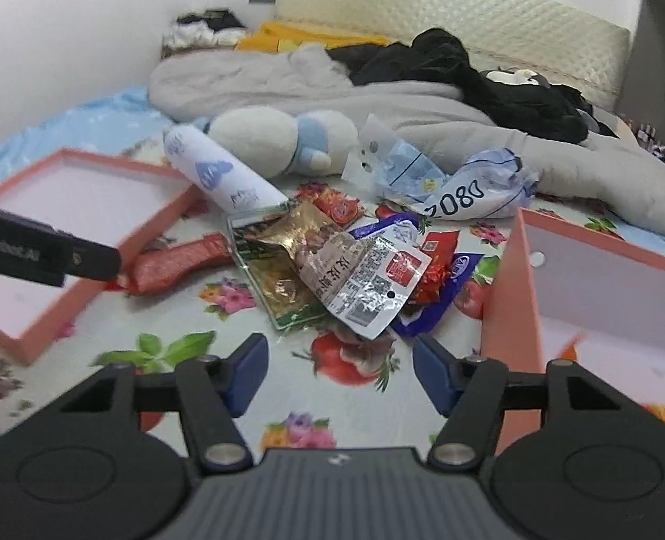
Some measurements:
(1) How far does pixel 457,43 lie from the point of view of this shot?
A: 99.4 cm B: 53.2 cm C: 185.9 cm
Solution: A
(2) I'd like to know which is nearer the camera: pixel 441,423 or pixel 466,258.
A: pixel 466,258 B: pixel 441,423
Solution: B
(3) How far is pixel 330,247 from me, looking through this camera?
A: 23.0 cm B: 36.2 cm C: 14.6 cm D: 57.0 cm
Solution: B
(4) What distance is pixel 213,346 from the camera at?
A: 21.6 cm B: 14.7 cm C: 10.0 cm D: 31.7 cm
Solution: D
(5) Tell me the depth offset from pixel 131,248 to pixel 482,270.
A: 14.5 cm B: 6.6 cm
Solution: B
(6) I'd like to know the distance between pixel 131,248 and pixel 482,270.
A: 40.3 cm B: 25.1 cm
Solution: A
